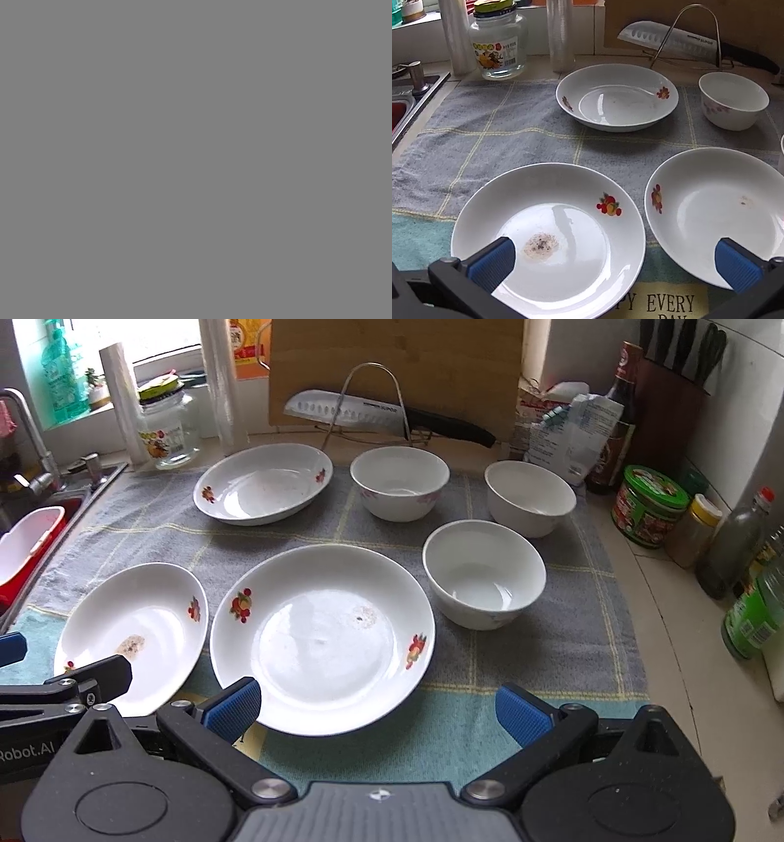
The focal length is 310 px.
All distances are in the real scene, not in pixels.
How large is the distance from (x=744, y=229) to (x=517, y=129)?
12.68 inches

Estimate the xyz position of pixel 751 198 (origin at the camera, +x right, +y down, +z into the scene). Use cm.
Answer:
(18.8, 4.5, 31.9)

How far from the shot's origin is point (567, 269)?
0.897ft

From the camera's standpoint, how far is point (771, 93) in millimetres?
509

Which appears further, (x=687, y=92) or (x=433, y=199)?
(x=687, y=92)

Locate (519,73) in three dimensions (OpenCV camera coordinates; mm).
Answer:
(-132, -165, 567)

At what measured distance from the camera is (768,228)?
0.288 m

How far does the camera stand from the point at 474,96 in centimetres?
50.7

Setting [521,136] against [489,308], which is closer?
[489,308]

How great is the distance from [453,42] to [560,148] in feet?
1.147

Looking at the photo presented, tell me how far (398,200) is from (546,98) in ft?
0.906

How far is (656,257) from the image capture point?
0.925 ft

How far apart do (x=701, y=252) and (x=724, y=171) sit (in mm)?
114

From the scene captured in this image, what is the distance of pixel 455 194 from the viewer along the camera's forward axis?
13.66 inches

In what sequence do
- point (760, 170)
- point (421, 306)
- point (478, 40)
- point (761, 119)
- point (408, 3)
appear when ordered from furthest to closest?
point (408, 3) → point (478, 40) → point (761, 119) → point (760, 170) → point (421, 306)

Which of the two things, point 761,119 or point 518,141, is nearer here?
point 518,141

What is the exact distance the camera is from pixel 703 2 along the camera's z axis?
0.458m

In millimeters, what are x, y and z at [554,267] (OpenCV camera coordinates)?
(-32, 100, 275)

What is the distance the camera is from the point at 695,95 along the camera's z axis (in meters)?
0.497

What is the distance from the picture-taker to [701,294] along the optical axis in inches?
9.81

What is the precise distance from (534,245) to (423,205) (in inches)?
6.24

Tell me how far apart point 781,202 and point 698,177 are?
0.104 m

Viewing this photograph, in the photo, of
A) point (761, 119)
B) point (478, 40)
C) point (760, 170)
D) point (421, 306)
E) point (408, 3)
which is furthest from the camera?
point (408, 3)
